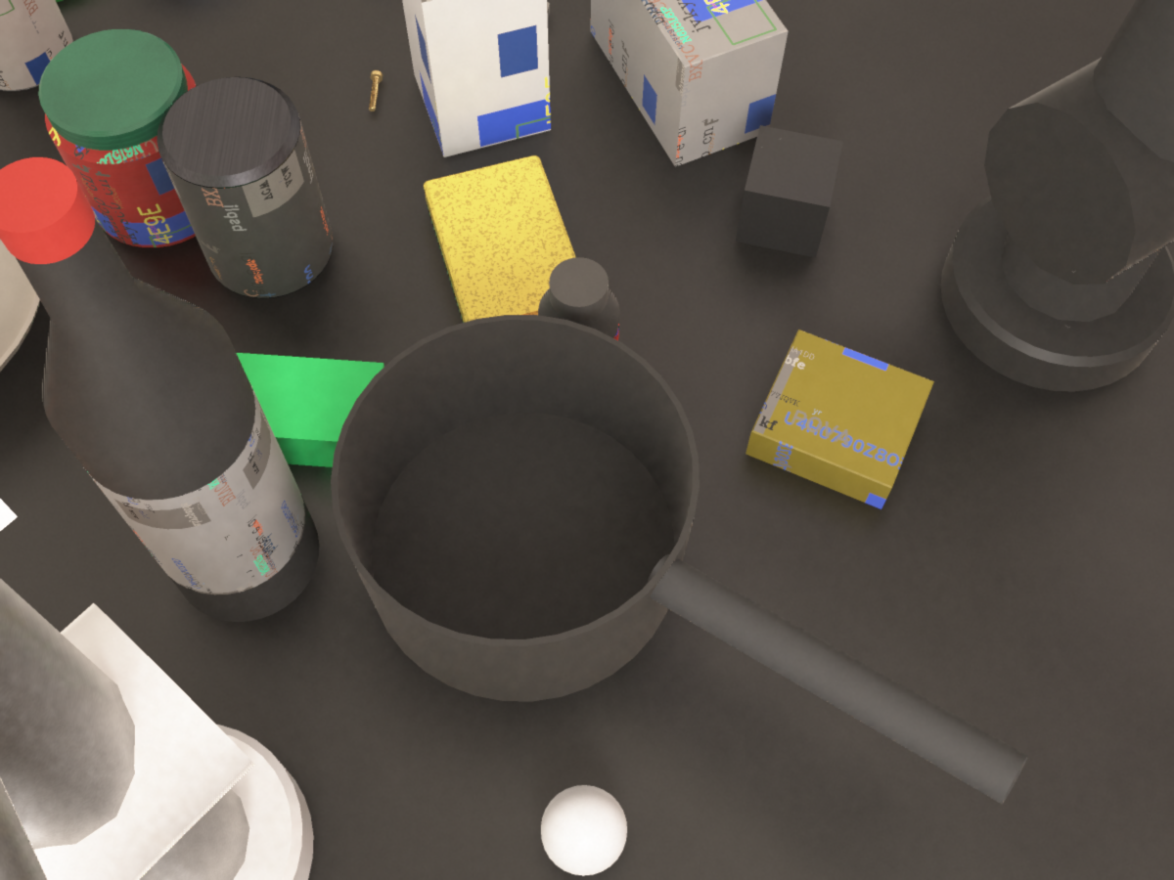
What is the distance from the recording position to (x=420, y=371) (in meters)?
0.643

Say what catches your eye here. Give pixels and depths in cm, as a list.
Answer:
- can (248, 185): 66.0 cm
- bolt (375, 87): 81.9 cm

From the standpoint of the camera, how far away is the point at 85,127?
680 mm

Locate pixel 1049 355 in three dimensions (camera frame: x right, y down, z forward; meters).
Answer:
(0.250, -0.046, 0.698)

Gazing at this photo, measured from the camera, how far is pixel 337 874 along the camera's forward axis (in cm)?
60.6

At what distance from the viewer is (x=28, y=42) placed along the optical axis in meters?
0.793

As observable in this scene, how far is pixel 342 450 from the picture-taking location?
60.4 centimetres

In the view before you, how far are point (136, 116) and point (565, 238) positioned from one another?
0.240 metres

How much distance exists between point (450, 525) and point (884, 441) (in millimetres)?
233

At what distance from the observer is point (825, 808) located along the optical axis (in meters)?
0.621

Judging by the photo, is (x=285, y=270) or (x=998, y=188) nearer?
(x=998, y=188)

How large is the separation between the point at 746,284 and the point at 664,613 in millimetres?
213

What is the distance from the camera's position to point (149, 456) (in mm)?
497

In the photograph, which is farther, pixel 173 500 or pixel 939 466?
pixel 939 466

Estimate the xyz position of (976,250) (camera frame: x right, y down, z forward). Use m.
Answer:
(0.219, -0.107, 0.728)

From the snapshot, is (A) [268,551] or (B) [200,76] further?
(B) [200,76]

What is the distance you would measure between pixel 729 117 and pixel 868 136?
96 mm

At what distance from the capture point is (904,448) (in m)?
0.678
